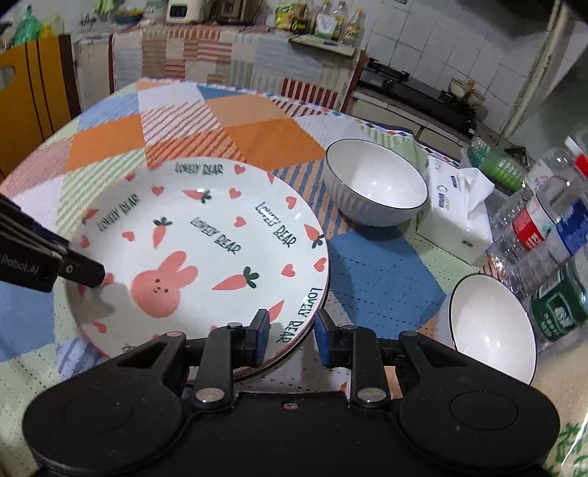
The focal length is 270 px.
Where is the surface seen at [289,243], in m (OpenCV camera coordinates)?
(-0.001, -0.009, 0.203)

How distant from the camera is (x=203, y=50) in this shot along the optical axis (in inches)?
38.56

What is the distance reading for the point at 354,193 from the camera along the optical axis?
0.234m

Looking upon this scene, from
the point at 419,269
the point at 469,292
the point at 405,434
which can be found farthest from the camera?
the point at 419,269

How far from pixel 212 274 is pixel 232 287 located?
0.022 meters

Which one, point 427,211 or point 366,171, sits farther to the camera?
point 366,171

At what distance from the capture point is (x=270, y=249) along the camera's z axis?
0.208 m

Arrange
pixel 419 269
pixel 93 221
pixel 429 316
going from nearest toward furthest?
pixel 93 221 < pixel 429 316 < pixel 419 269

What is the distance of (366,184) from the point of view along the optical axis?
0.317m

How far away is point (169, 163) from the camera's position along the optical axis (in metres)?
0.227

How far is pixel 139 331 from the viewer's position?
14.6cm

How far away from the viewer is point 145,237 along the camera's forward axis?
0.677 feet

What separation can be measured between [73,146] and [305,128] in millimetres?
380

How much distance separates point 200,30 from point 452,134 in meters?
1.278

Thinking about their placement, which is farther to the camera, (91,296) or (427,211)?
(427,211)

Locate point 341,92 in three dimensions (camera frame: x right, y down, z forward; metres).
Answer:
(0.226, -0.715, 1.039)

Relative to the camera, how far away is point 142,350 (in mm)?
76

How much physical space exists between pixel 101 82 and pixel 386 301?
189.6 centimetres

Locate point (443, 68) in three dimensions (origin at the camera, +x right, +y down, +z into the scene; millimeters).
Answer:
(862, -1053, 1095)

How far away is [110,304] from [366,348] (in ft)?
0.516

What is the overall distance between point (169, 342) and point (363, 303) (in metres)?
0.189

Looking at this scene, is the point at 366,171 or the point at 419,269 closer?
the point at 419,269

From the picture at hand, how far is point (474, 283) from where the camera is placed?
8.07 inches
